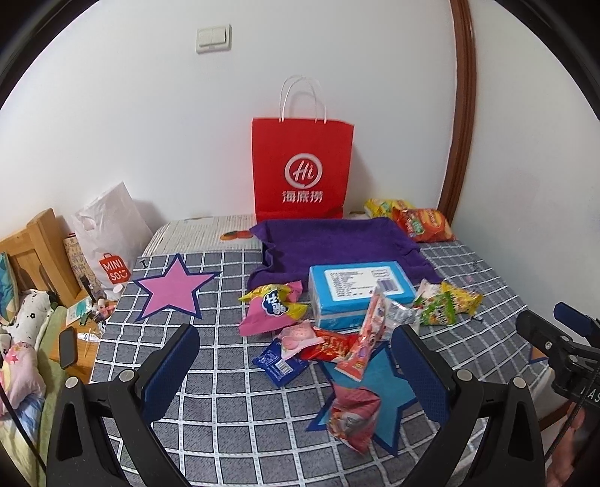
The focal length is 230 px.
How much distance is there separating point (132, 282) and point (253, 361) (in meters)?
0.313

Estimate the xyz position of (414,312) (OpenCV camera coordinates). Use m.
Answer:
(0.173, 0.076, 0.296)

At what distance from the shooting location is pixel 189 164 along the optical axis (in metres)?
0.535

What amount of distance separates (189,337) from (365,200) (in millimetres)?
704

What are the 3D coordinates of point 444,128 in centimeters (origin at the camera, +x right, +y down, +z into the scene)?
(51.5, -45.6, 57.5)

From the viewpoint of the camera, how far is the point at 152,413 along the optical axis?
2.17 inches

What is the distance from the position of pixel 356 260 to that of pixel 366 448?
1.190 ft

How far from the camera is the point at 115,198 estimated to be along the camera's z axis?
42.2 cm

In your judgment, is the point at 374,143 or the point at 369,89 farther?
the point at 374,143

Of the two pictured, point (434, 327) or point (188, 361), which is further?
point (434, 327)

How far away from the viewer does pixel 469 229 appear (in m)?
0.653

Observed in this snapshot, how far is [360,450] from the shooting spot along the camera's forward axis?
171 millimetres

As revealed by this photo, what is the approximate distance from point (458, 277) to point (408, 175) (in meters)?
0.404

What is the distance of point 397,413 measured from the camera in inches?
8.41

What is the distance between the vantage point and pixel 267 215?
554 millimetres

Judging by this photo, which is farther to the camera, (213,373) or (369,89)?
(369,89)

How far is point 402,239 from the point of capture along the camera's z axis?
0.497 m

